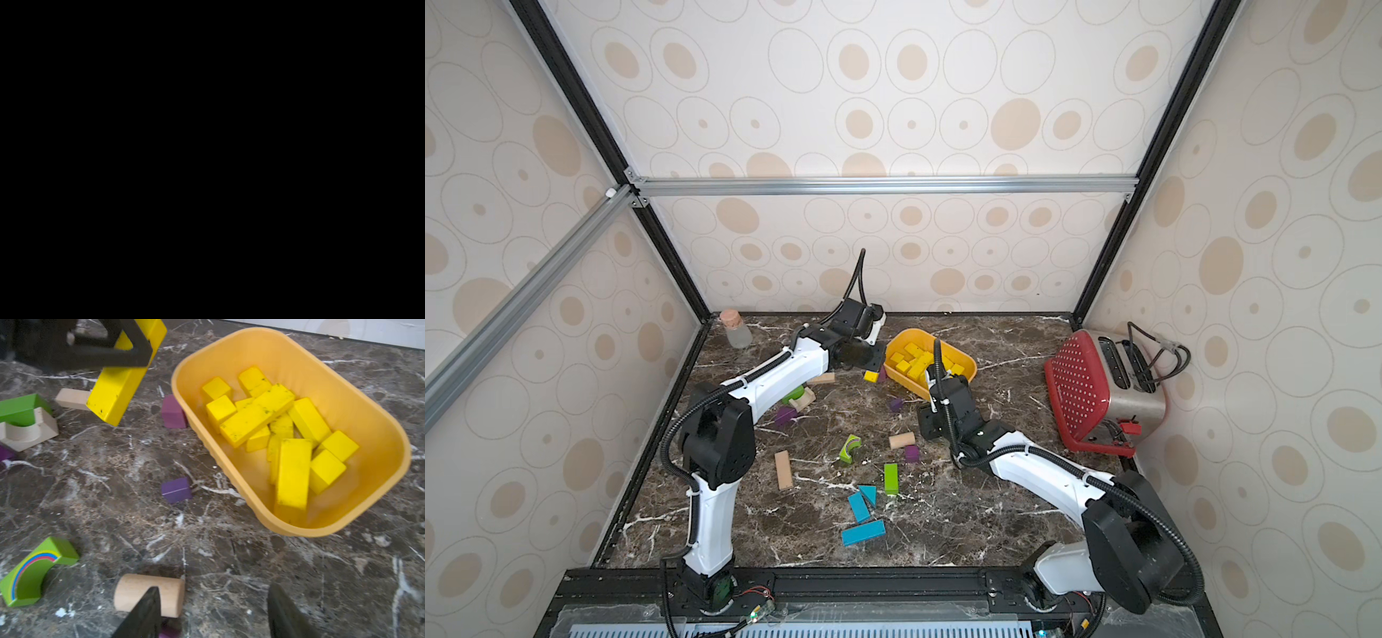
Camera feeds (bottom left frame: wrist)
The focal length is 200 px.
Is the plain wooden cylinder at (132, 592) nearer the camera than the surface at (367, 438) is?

yes

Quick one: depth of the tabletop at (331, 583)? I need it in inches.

7.9 inches

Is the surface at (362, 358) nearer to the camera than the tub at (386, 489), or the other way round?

the tub at (386, 489)

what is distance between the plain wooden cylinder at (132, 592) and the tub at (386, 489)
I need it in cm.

23.7 centimetres

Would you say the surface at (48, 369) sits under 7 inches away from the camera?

yes

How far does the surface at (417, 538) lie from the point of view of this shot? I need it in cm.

21.3 centimetres

